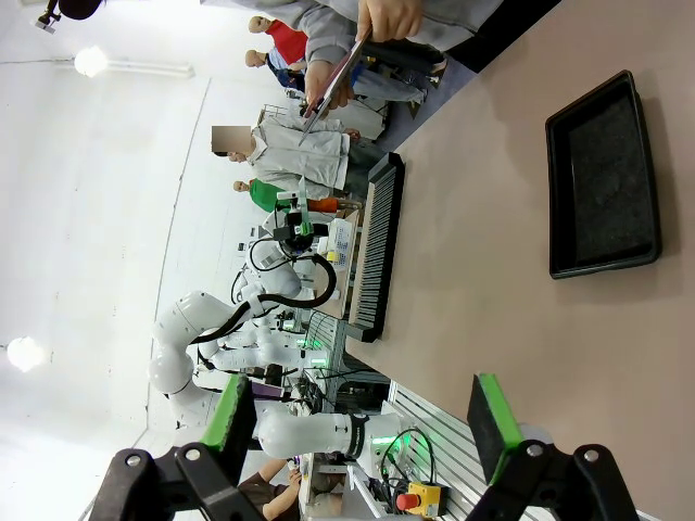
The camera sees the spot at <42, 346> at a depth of 171.0 inches.
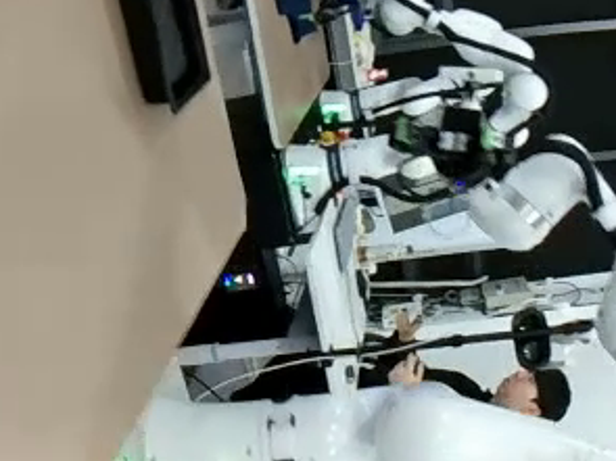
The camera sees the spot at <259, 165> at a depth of 74.6 inches.
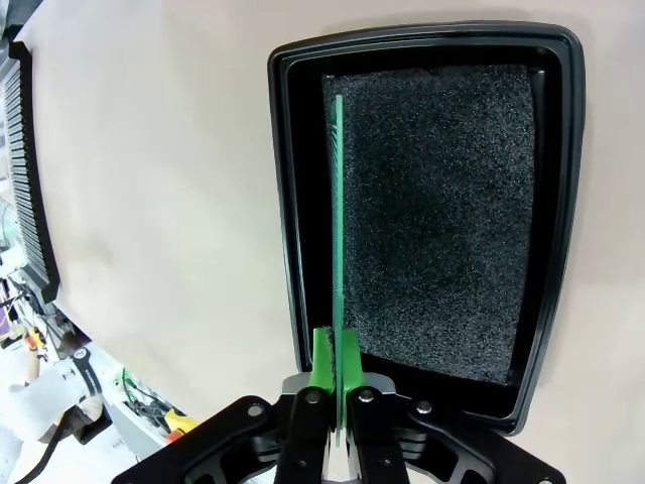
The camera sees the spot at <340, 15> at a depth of 6.4 inches.
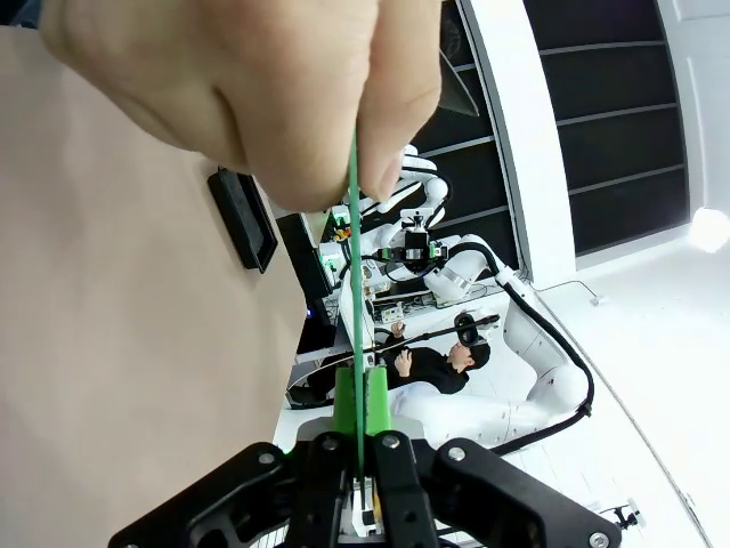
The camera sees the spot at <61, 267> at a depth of 10.5 inches.
